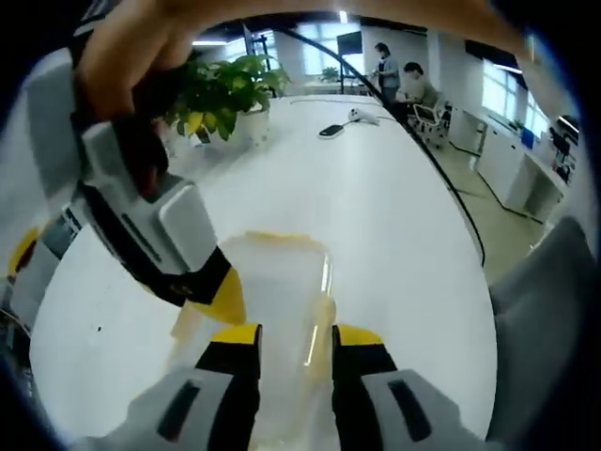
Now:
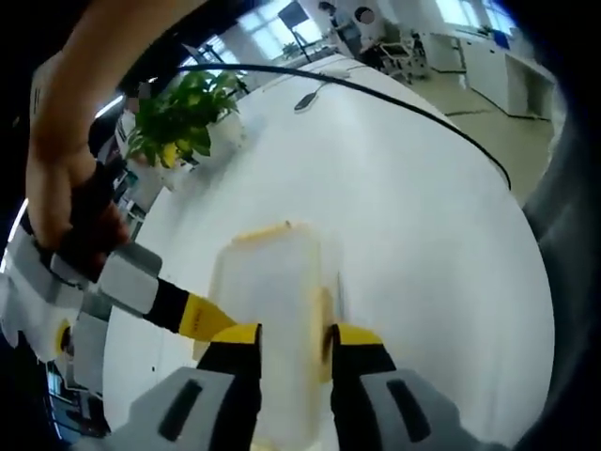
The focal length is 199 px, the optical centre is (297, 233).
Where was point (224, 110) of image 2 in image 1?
[259, 105]
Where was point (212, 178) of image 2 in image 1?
[219, 163]
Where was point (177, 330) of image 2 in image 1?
[206, 303]
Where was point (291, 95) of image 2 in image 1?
[319, 118]
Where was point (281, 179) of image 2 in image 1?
[291, 193]
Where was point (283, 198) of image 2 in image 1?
[289, 211]
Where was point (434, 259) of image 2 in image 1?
[411, 305]
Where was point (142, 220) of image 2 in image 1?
hidden
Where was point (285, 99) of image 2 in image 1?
[312, 120]
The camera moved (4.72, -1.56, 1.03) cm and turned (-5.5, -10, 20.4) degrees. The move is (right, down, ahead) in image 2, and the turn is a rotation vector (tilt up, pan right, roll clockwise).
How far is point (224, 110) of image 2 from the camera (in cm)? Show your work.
Same point in image 1: (259, 105)
Lens distortion: too large to triangulate
Estimated depth ≈ 44.8 cm
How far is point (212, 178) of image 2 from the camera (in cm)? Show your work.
Same point in image 1: (219, 163)
Lens distortion: too large to triangulate
Estimated depth ≈ 52.2 cm
